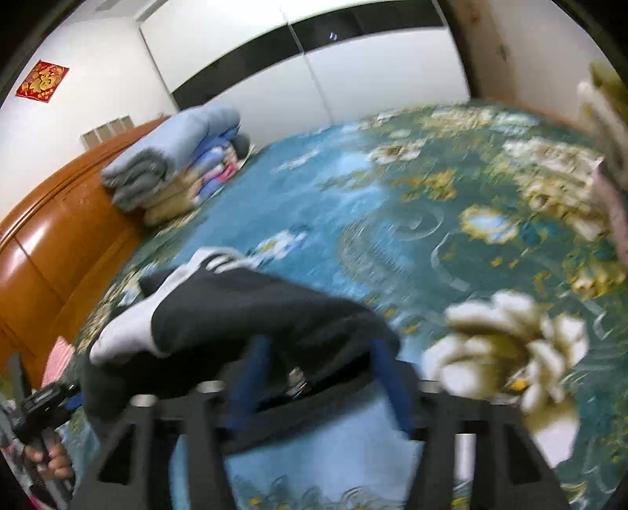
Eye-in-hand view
Work out how far the point at 518,265 is from the point at 143,142. I need it in cm.
117.8cm
Is it the point at 518,265 or the point at 143,142 that's closer to the camera?
The point at 518,265
For this image, determine the depth of the point at 466,102. I need it in cm.
86.0cm
The point at 475,353 nearer to the lens than the point at 430,298? (yes/no)
Yes
distance camera the point at 504,309
I need it in cm.
16.5cm
If I'm looking through this camera, how far away is the point at 220,237? I need it in cm.
54.7cm
